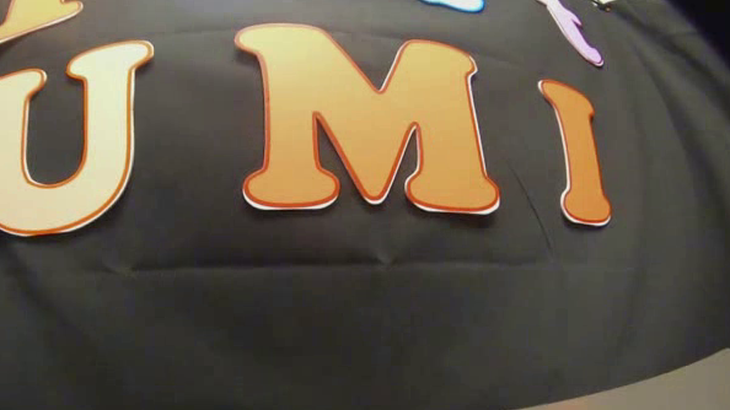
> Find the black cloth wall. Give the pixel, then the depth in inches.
(214, 346), 17.6 inches
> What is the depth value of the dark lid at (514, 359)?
This photo doesn't show any dark lid.
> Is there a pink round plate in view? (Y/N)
N
